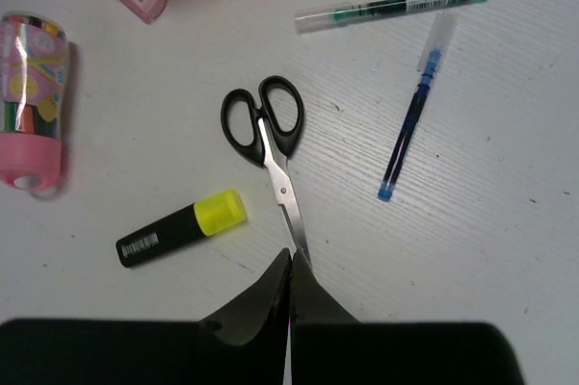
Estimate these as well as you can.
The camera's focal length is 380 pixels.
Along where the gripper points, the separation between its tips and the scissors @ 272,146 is 13.9 cm.
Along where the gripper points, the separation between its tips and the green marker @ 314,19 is 21.4 cm.
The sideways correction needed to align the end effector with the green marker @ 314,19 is 1.0 cm right.
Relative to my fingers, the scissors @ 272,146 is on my left.
